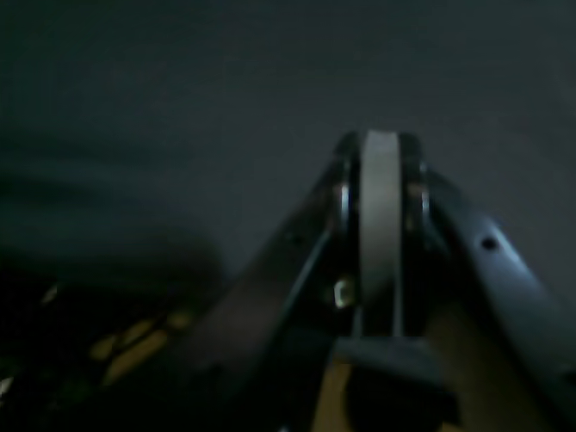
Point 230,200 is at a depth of 0.193 m.
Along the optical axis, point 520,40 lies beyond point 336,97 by 0.035 m.
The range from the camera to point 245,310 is 0.068 m.
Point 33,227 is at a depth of 0.178 m.
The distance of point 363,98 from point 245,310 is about 0.167 m.
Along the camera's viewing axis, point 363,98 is 0.216 m out.
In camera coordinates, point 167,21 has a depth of 0.201 m.
